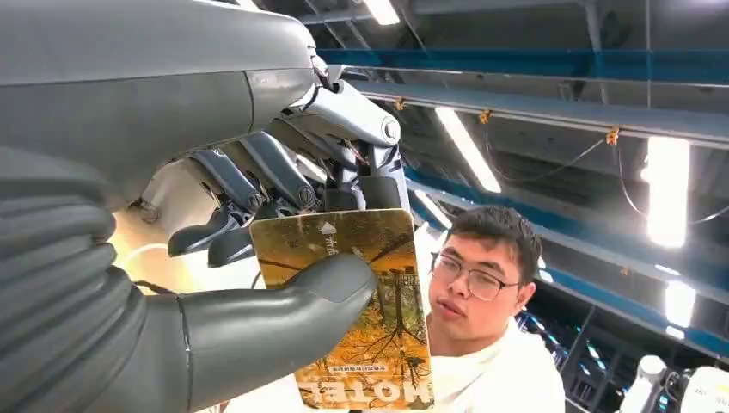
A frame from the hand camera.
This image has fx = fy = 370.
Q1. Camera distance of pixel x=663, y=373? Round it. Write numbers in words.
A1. One hundred sixty-one centimetres.

